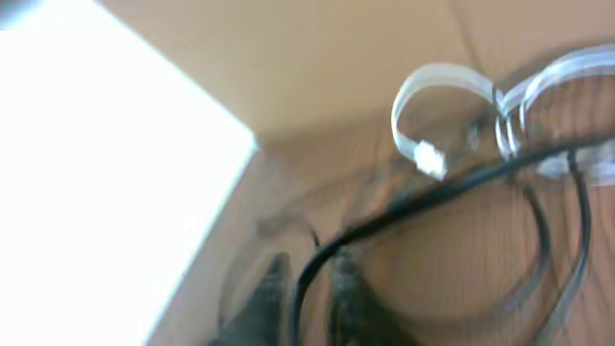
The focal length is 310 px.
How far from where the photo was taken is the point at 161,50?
0.493 metres

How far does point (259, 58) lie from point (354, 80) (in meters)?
0.136

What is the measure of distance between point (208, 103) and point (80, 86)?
189 mm

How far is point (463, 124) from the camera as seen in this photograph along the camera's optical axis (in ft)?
1.008

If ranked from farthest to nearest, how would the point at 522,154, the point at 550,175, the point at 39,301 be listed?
the point at 39,301, the point at 522,154, the point at 550,175

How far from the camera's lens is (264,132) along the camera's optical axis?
59.3 centimetres

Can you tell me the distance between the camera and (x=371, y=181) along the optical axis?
34.2cm

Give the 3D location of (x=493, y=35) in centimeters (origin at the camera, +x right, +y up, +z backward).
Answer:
(17.6, 12.7, -28.8)

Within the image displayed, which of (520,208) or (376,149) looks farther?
(376,149)

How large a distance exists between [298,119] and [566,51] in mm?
346

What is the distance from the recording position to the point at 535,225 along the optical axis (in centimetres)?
21.5

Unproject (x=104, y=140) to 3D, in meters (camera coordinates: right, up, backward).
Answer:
(-0.281, 0.043, -0.433)

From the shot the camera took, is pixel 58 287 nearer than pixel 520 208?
No

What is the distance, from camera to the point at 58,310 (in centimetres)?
37.4

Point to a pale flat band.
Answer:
[436,74]

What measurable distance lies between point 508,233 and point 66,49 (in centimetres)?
54.3

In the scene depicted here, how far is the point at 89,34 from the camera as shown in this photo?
43.2 centimetres

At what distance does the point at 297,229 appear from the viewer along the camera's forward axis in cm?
37.1
